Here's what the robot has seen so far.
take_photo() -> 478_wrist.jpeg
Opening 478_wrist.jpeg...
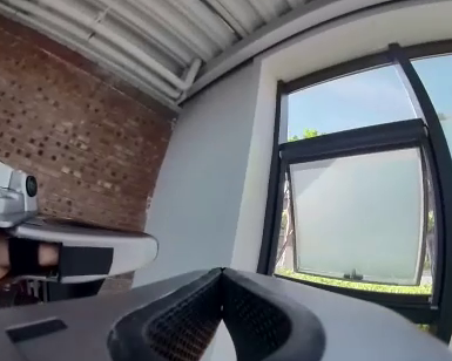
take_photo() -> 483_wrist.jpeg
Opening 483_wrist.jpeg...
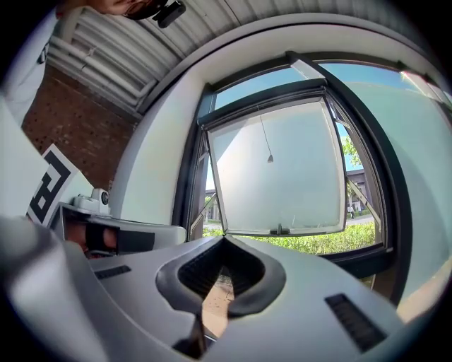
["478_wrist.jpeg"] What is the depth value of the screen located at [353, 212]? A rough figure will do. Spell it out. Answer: nine hundred nineteen millimetres
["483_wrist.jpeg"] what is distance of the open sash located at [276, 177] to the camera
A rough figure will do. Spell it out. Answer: five hundred ninety-three millimetres
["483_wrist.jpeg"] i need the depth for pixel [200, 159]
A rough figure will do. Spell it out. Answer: six hundred fifty-six millimetres
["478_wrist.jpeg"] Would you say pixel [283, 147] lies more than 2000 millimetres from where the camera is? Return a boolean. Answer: false
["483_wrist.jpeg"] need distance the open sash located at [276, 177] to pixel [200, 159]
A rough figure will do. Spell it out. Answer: four hundred seventy-three millimetres
